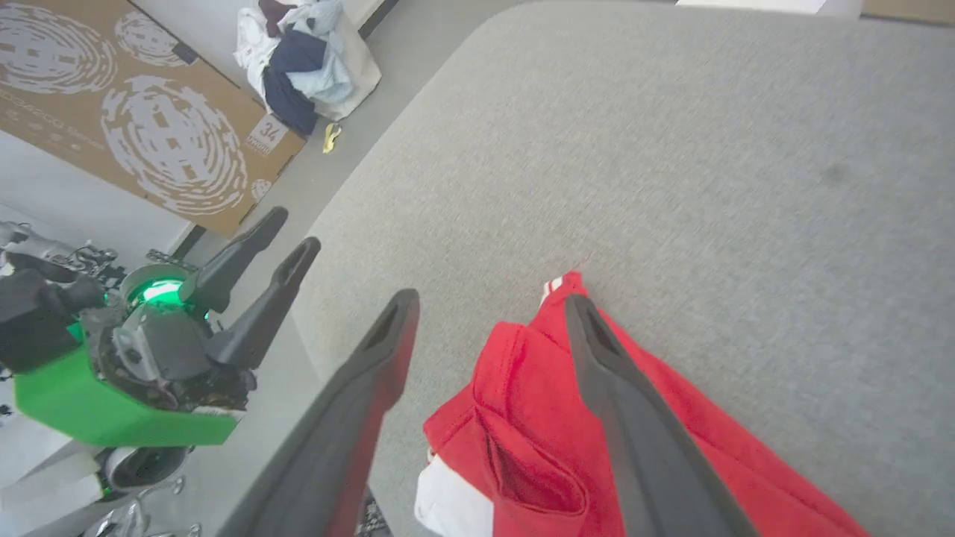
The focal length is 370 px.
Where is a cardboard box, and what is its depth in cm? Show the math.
Location: (127, 127)
Endpoints: (100, 177), (170, 34)
Size in pixels = √((170 - 100)² + (177 - 34)²) = 159 px
Real size ≈ 62.2 cm
Depth = focal length × real size / size in pixels = 370 × 62.2 / 159 = 144.7 cm
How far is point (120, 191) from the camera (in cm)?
155.7
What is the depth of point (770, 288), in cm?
19.2
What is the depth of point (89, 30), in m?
1.19
